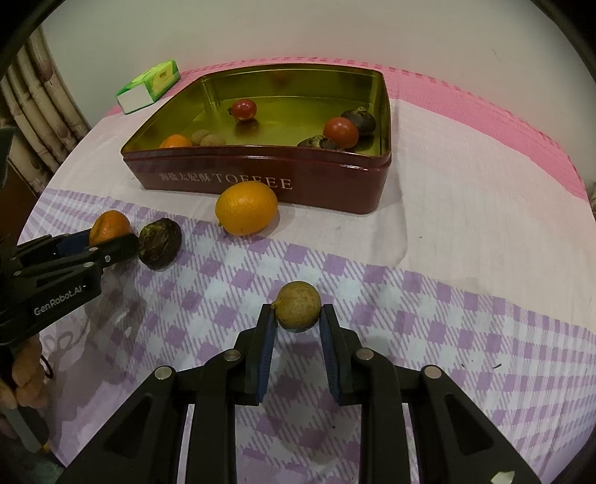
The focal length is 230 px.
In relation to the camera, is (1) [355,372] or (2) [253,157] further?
(2) [253,157]

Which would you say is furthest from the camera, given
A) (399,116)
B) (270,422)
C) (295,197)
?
(399,116)

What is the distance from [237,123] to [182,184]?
4.36 inches

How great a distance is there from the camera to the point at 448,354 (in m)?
0.107

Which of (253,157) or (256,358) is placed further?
(253,157)

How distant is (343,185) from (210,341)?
0.125 m

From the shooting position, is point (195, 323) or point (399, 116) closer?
point (195, 323)

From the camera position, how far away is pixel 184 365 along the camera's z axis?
118 mm

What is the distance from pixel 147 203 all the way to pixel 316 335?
7.49 inches

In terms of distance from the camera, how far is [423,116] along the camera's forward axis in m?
0.216

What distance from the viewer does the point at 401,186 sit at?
16.4 cm

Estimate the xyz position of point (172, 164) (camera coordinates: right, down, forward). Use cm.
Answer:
(-9.8, -7.0, 15.3)

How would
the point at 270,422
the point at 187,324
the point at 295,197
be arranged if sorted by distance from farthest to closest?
the point at 295,197, the point at 187,324, the point at 270,422

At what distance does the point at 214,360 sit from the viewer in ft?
0.243

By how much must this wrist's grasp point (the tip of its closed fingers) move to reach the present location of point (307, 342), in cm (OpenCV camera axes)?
(0.5, 1.3, -0.8)

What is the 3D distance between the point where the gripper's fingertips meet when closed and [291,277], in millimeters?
25

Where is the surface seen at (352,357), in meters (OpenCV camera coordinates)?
(0.021, 0.038, 0.077)

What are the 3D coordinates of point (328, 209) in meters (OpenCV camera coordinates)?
(0.023, -0.031, 0.161)

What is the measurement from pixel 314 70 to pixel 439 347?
29.0 cm

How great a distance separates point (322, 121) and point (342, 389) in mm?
237

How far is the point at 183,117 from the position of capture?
0.227 meters

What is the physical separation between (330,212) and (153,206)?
159mm

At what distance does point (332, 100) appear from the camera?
0.766ft

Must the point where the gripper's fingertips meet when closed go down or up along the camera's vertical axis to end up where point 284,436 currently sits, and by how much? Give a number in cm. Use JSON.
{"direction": "down", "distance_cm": 6.4}

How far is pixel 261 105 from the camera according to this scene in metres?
0.244

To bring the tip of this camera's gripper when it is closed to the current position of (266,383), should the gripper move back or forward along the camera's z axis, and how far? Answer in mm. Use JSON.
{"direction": "back", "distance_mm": 52}

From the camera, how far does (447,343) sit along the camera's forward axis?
11.0 cm
